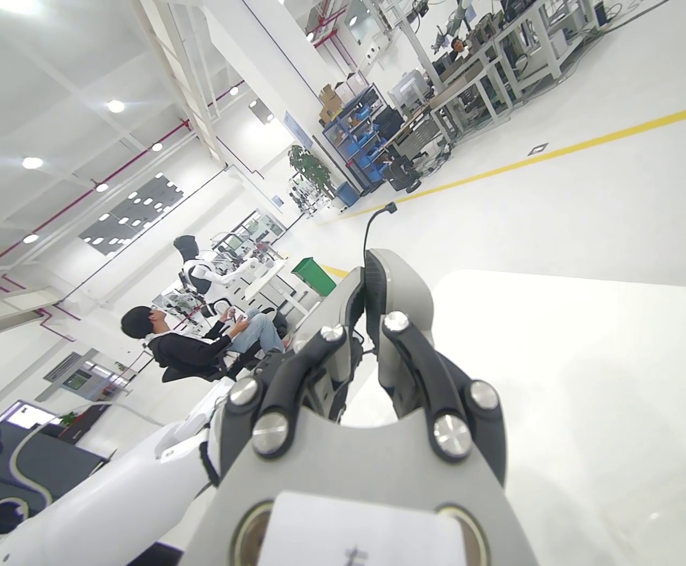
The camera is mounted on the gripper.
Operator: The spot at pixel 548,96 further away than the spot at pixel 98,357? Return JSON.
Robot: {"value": false}
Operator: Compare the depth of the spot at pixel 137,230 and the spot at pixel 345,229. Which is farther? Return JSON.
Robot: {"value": "spot at pixel 137,230"}
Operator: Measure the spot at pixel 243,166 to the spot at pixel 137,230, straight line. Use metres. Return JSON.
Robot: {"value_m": 2.71}
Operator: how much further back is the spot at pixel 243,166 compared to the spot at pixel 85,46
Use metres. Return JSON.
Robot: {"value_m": 2.85}
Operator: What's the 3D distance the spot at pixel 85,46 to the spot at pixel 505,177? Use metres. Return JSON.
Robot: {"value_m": 5.64}
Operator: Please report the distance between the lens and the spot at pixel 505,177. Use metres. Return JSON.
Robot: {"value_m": 2.01}
